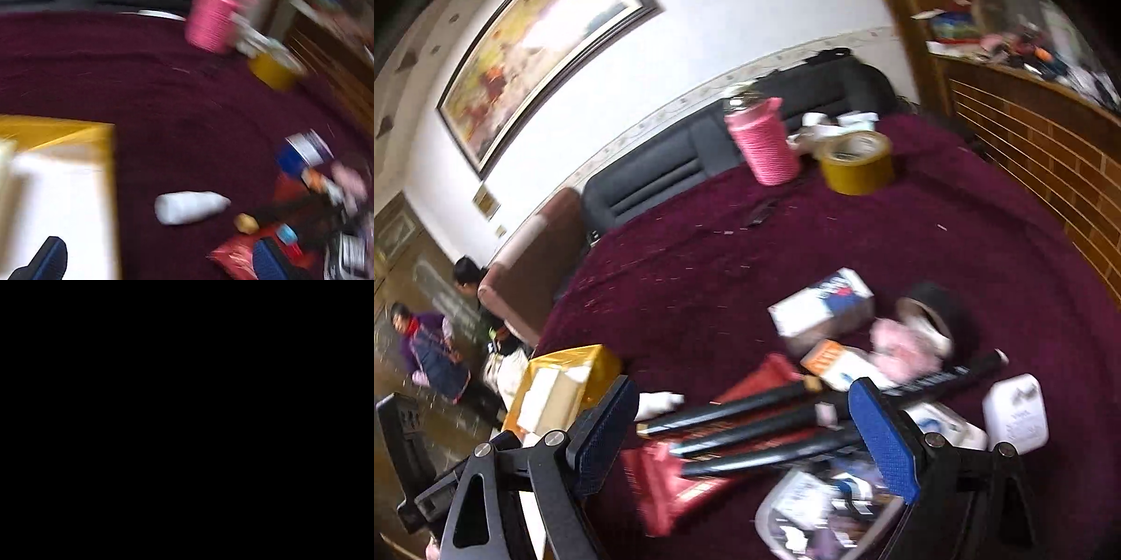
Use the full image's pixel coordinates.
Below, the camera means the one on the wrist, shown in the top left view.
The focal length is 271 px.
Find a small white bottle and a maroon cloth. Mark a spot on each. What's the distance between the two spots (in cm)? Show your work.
Small white bottle: at (188, 206), depth: about 22.8 cm
Maroon cloth: at (74, 76), depth: about 35.5 cm
Difference across the image: about 21.8 cm
Depth difference = 35.5 - 22.8 = 12.7 cm
Distance = sqrt(difference across the image^2 + depth difference^2) = sqrt(21.8^2 + 12.7^2) = 25.2 cm
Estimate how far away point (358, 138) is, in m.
0.437
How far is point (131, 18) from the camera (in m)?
0.554
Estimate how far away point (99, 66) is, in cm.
38.4
